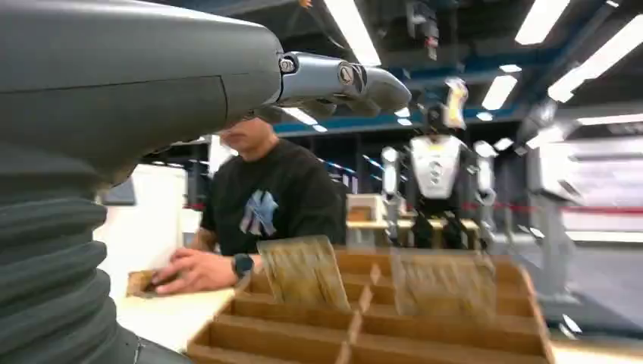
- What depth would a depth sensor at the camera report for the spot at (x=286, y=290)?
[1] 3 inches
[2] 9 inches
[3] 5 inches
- 2
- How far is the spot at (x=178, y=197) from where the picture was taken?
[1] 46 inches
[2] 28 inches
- 2
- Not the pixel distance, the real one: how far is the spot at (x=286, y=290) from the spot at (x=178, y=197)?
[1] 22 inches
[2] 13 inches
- 1
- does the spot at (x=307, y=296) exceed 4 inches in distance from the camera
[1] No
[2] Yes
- 2
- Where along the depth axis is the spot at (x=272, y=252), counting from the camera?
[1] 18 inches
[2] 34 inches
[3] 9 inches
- 3
